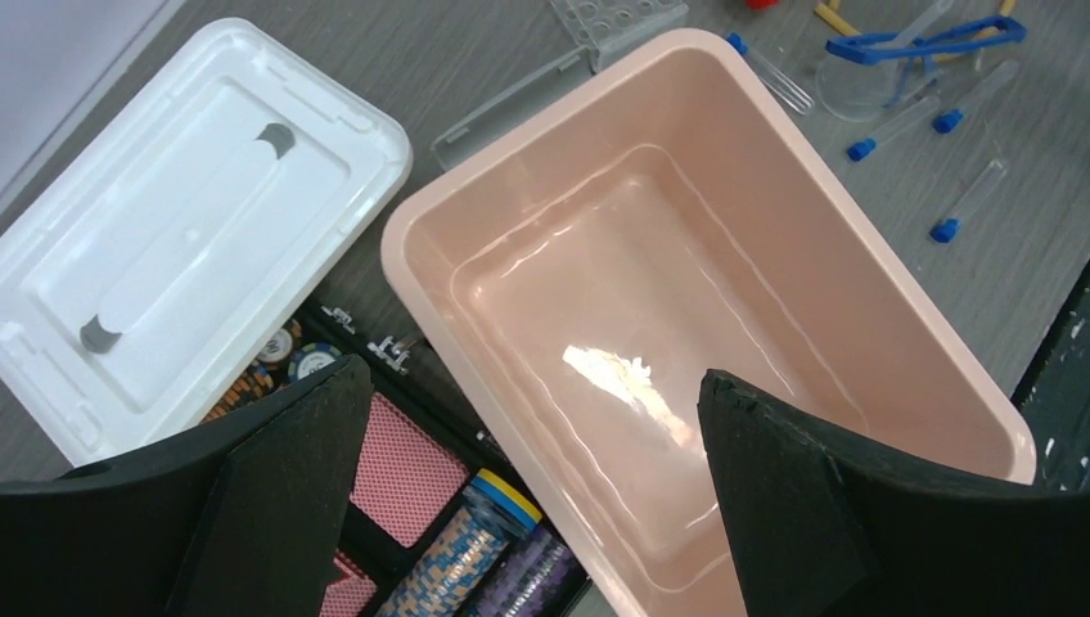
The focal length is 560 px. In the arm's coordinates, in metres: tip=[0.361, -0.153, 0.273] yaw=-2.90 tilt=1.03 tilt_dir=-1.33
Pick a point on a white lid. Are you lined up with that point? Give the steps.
White lid: pixel (187, 230)
Spot straight below the gripper: (538, 391)
Error right in the image ≈ -0.248 m
Error up in the image ≈ 0.112 m
Image right, in the arm's axes = (cos(yaw), sin(yaw)) = (cos(-2.90), sin(-2.90)) = (-0.971, -0.239)
Image up, in the arm's axes = (-sin(yaw), cos(yaw)) = (0.239, -0.971)
Move = error right × image right + error up × image up = -0.248 × (-0.971, -0.239) + 0.112 × (0.239, -0.971) = (0.268, -0.049) m
Goal = tip + move = (0.361, -0.153) + (0.268, -0.049) = (0.629, -0.202) m
Length of the move = √(0.268² + (-0.049)²) = 0.272 m
Lined up (within 0.02 m)? 0.272 ≥ 0.02, so no
